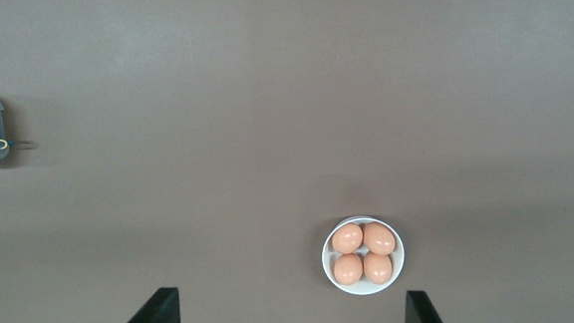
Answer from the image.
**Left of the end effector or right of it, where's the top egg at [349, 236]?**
right

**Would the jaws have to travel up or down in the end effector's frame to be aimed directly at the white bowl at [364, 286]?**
Go down.

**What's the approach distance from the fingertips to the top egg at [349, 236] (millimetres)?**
The top egg at [349, 236]: 374 mm.

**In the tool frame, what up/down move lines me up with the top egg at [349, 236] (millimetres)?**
Move the gripper 96 mm down.

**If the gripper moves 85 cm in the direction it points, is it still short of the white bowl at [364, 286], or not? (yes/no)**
No.

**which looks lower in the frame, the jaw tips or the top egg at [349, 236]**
The jaw tips are lower in the frame.

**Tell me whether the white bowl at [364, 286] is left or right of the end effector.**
From what I can see, right.

